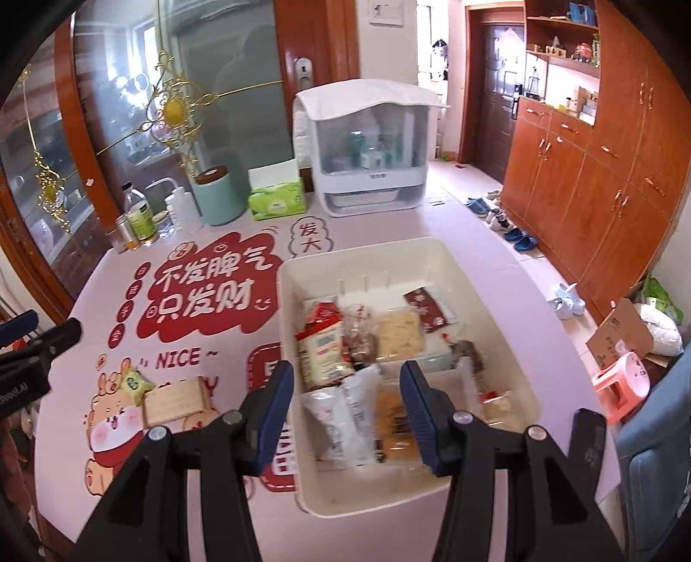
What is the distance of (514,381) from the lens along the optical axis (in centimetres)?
23.6

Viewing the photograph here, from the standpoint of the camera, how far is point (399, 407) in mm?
222

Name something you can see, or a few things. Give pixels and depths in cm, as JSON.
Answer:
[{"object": "cream plastic bin", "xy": [461, 295], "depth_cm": 34.0}]

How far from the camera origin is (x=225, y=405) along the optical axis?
306mm

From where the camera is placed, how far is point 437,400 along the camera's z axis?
86 millimetres

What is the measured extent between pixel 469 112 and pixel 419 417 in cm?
330.6

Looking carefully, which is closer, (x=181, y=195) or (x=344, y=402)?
(x=344, y=402)

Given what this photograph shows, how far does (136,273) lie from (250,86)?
21.48 inches

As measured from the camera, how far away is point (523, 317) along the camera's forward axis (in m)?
0.371

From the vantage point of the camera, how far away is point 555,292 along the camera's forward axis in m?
1.265

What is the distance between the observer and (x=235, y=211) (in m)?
0.606

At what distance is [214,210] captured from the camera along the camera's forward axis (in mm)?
571

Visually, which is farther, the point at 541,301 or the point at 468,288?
the point at 541,301

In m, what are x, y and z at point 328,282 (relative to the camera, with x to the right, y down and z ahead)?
(-0.027, -0.023, 0.392)

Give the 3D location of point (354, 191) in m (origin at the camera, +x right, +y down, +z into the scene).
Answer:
(0.016, -0.224, 0.526)

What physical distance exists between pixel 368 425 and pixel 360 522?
0.398 ft

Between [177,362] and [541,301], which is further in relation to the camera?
[541,301]
